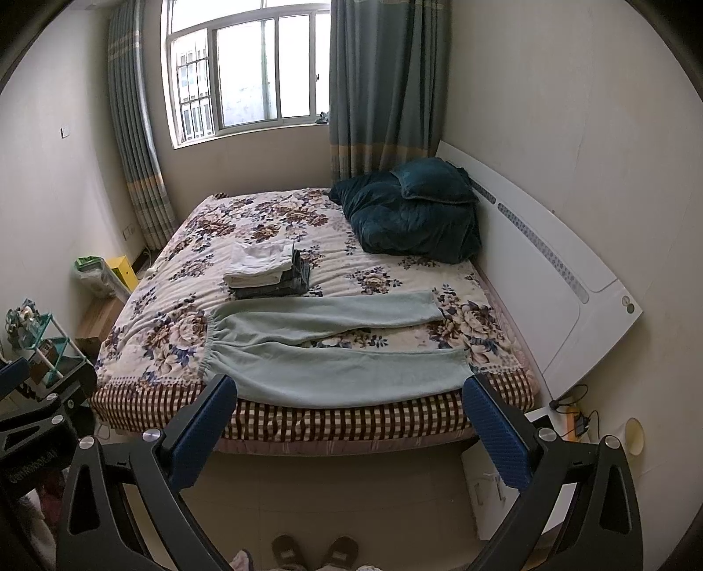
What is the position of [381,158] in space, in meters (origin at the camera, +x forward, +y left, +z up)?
(2.005, -0.247, 1.151)

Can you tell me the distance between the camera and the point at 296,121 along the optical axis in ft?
6.24

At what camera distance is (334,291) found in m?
1.16

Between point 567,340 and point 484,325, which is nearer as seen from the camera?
point 567,340

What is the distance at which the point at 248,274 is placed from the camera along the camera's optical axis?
101.7 cm

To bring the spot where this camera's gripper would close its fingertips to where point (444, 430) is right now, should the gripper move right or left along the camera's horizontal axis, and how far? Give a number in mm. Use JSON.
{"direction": "right", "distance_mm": 303}

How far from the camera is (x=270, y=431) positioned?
70.8 centimetres

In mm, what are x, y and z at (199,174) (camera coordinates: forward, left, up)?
(1973, 1381, 1117)

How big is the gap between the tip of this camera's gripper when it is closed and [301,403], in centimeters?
70.5

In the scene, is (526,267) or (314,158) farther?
(314,158)

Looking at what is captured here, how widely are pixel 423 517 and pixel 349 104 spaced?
251.5 cm

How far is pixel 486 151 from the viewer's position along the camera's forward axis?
1289 mm

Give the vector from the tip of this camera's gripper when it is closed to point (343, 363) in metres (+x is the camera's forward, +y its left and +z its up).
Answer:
(0.765, 0.028, -0.186)

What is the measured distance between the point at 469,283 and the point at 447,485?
3.166 feet

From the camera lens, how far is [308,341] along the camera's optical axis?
3.162ft

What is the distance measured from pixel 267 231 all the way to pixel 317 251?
390 millimetres

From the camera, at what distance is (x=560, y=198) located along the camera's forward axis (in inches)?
31.75

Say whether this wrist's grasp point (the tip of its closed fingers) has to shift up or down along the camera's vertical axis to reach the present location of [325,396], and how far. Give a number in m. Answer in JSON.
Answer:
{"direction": "down", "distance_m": 0.268}

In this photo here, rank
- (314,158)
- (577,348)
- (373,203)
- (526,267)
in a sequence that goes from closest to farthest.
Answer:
(577,348)
(526,267)
(373,203)
(314,158)

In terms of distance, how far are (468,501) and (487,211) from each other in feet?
4.84

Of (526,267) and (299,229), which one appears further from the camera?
(299,229)

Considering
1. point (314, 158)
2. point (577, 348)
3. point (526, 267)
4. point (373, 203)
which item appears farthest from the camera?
point (314, 158)

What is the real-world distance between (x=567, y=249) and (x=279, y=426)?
1192 millimetres

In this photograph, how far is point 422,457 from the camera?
3.444 feet

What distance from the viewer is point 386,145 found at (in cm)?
191.3

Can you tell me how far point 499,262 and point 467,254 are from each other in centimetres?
18.3

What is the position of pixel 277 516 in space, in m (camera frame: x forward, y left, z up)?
(0.825, 0.313, -0.920)
